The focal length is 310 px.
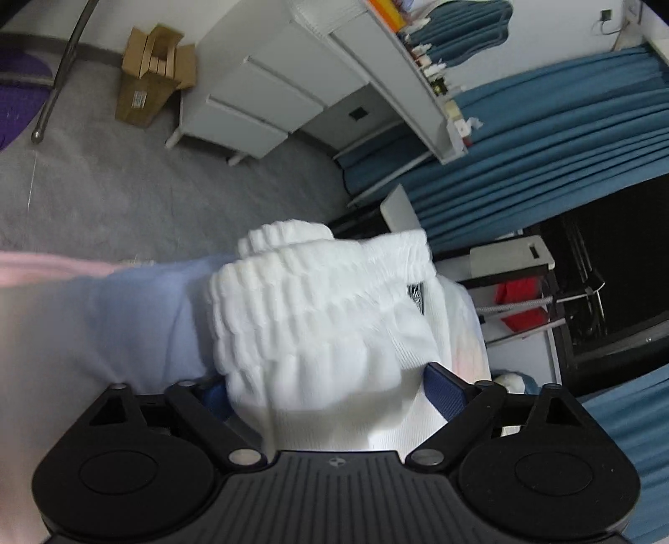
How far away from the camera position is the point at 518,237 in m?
1.249

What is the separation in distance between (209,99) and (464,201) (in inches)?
51.03

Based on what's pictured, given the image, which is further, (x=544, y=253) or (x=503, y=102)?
(x=503, y=102)

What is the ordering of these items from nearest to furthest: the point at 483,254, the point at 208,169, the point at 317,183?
the point at 208,169 → the point at 483,254 → the point at 317,183

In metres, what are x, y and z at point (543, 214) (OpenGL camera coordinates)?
(1.021, 0.385, -1.280)

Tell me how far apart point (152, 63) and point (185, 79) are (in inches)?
4.90

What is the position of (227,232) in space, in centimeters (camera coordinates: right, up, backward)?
(-36.9, 19.9, -98.0)

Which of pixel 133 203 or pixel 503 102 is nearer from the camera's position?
pixel 133 203

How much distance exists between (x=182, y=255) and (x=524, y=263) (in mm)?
1178

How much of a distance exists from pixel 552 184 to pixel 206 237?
5.138 ft

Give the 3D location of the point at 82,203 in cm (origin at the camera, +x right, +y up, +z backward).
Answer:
(-64.1, 22.1, -56.3)

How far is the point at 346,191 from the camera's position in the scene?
5.911 feet

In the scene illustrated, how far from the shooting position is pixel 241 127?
0.876 m

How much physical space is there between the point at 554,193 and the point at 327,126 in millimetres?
1251

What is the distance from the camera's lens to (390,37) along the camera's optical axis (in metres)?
0.683

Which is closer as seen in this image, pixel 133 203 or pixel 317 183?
pixel 133 203

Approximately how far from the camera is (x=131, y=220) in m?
0.686

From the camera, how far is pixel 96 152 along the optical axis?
0.610m

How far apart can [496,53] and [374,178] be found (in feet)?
3.365

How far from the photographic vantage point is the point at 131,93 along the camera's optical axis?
601 mm

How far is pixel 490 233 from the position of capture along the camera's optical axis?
4.697 ft

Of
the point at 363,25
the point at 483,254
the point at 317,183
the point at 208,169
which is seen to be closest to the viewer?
the point at 363,25

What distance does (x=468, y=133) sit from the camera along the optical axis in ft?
4.398
